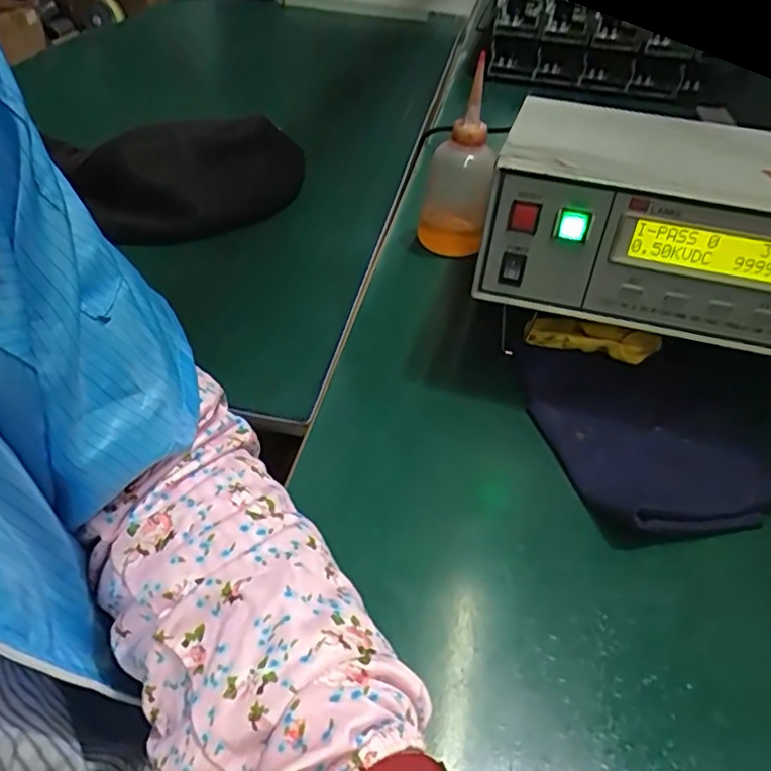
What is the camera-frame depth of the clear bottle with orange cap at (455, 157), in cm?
57.2
